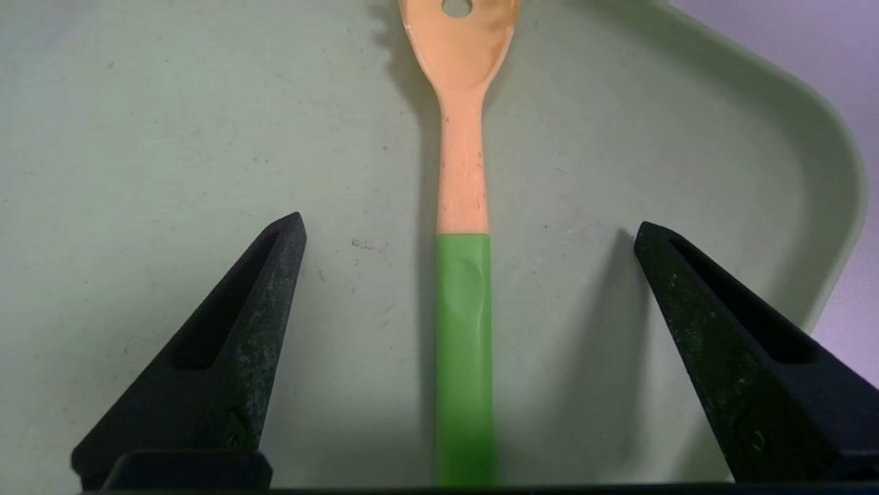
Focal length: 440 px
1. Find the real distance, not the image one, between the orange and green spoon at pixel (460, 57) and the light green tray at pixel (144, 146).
~97 mm
